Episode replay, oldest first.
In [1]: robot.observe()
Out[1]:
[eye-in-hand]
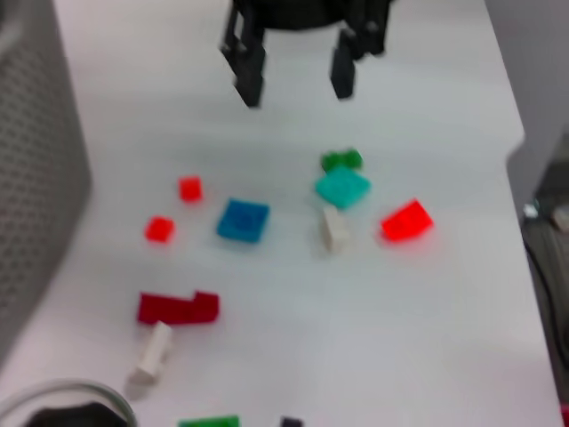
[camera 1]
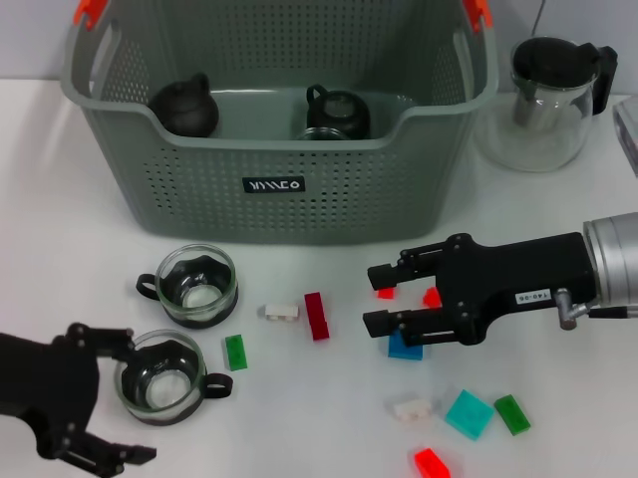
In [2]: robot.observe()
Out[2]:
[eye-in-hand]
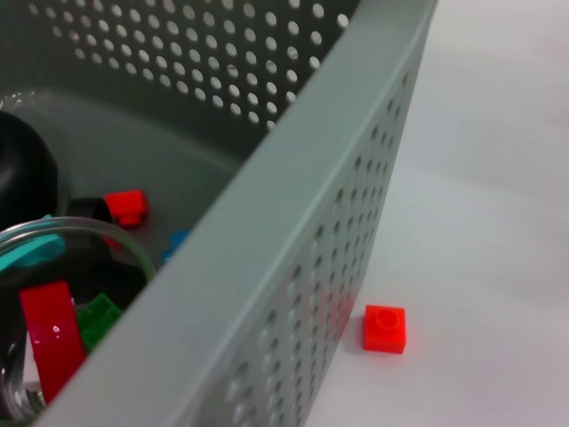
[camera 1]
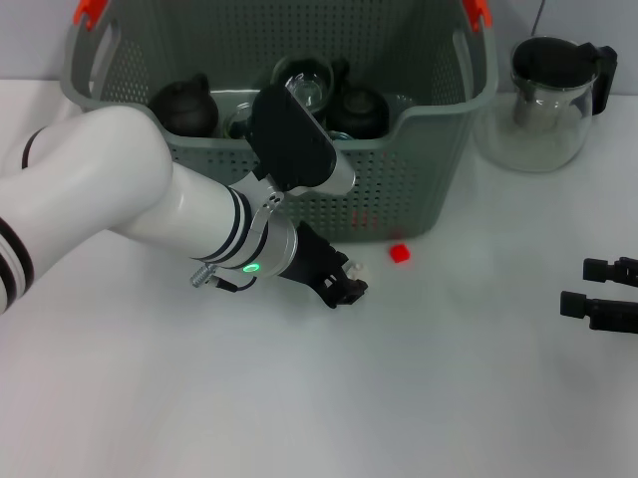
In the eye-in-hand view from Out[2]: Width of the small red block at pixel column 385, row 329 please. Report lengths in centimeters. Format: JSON {"value_cm": 1.7}
